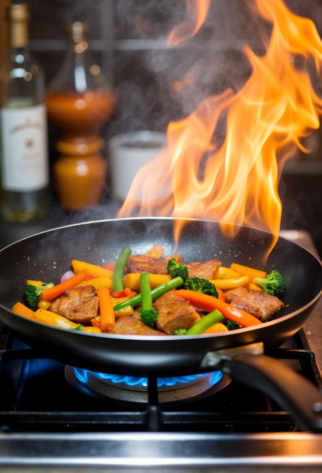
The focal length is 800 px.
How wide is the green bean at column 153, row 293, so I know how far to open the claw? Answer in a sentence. Measured across, the green bean at column 153, row 293 comes to 0.008 m.
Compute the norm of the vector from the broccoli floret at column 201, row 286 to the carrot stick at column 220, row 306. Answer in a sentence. Measured point to point, the broccoli floret at column 201, row 286 and the carrot stick at column 220, row 306 are 0.033 m apart.
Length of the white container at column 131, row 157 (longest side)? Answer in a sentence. Judging from the image, the white container at column 131, row 157 is about 0.095 m long.
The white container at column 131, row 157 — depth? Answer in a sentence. The distance from the camera to the white container at column 131, row 157 is 1.013 m.
